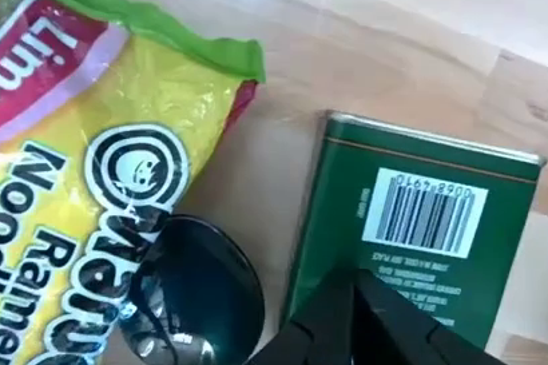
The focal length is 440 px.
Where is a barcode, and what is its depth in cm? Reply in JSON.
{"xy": [425, 210], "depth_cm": 10.9}
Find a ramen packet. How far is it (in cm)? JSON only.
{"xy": [63, 102], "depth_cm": 9.6}
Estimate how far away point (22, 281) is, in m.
0.096
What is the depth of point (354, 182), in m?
0.106
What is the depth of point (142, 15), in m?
0.103
